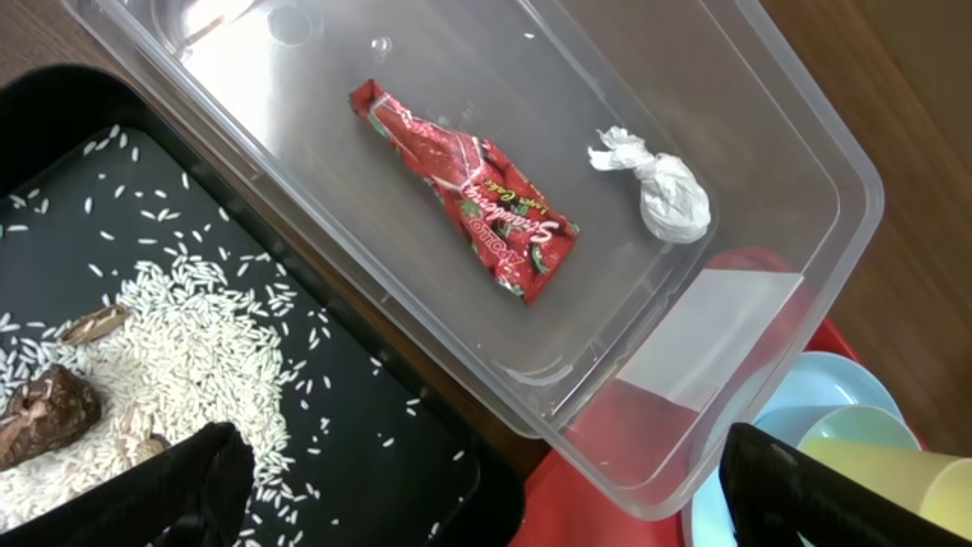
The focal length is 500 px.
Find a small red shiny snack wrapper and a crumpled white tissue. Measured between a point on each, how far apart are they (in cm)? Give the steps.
Small red shiny snack wrapper: pixel (462, 192), depth ~ 25.2 cm
Crumpled white tissue: pixel (659, 192), depth ~ 26.8 cm
Offset across the image ~ 10.7 cm
Depth offset = 26.8 - 25.2 = 1.6 cm
Straight-line distance = sqrt(offset across the image**2 + depth offset**2) = sqrt(10.7**2 + 1.6**2) = 10.8 cm
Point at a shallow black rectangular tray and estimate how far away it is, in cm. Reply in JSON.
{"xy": [441, 486], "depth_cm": 25.4}
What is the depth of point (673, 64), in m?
0.248
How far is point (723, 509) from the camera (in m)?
0.301
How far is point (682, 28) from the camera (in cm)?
22.6
